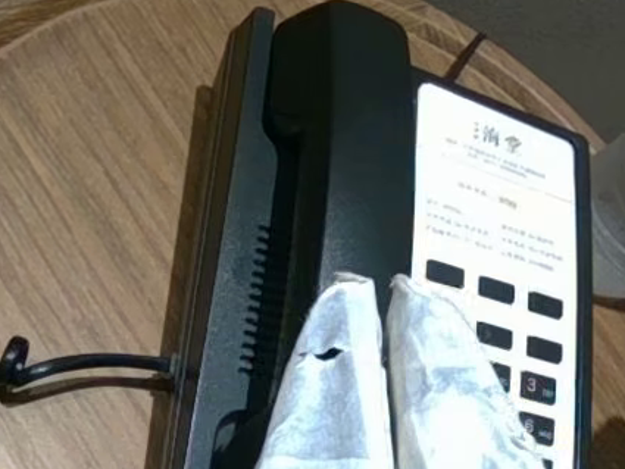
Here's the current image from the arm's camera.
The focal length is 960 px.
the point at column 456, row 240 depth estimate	0.350 meters
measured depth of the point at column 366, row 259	0.282 meters
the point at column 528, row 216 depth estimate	0.371 meters
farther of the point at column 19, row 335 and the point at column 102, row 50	The point at column 102, row 50
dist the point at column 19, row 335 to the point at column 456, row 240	0.156 meters
